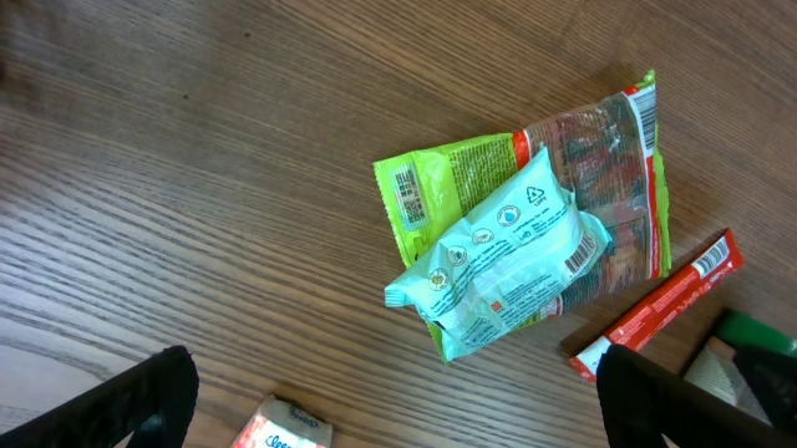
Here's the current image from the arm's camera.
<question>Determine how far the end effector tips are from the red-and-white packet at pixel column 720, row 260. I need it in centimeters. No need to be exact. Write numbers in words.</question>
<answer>Thirty-one centimetres.</answer>
